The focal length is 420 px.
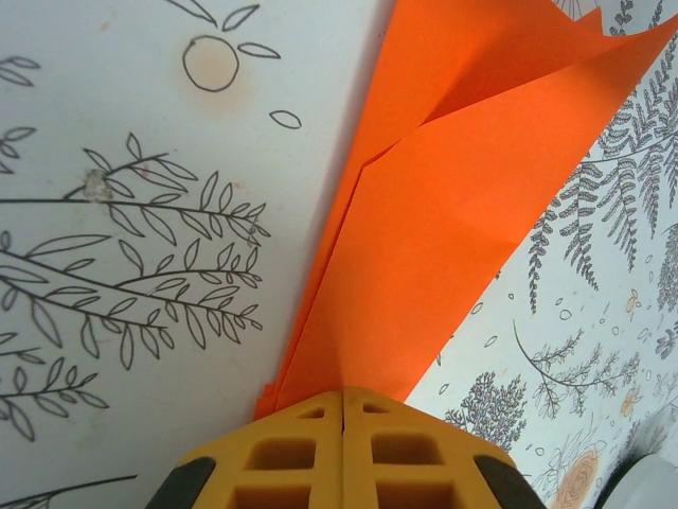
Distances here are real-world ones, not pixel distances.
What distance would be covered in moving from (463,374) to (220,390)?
2.92 inches

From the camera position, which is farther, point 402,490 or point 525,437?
point 525,437

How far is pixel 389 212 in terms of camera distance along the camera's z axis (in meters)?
0.085

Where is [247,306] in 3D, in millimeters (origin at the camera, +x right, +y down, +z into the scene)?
(-16, 10, 76)

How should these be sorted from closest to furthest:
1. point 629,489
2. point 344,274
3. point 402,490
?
point 402,490
point 344,274
point 629,489

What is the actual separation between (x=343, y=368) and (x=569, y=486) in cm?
17.2

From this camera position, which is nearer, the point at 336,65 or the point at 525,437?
the point at 336,65

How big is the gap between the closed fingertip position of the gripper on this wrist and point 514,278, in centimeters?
6.6

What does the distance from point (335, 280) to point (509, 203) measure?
0.051m

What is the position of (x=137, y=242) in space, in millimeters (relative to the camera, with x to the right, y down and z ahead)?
(-30, -2, 63)

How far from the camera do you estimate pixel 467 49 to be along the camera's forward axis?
8.6 cm

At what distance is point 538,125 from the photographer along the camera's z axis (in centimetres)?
10.0

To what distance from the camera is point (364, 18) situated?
0.076 meters

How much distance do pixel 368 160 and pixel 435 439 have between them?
51 millimetres

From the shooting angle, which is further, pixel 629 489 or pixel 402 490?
pixel 629 489

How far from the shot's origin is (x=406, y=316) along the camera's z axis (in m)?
0.097

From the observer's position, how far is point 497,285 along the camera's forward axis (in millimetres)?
120

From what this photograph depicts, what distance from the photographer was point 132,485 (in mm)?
72

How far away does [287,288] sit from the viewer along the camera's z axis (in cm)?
8.0

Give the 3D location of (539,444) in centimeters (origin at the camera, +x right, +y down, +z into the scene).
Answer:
(8.2, 7.5, 16.4)

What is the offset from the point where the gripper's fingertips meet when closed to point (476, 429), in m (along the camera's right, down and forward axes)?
(0.044, 0.021, 0.040)

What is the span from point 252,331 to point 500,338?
3.31 inches

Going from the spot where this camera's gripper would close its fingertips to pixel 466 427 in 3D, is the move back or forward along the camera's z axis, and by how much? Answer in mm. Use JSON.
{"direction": "forward", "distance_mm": 36}

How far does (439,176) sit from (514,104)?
26 millimetres

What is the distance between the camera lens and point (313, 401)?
0.275ft

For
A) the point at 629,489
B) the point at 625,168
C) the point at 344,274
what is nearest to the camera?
the point at 344,274

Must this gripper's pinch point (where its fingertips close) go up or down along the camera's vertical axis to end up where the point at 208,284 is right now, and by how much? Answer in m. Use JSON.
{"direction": "up", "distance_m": 0.030}
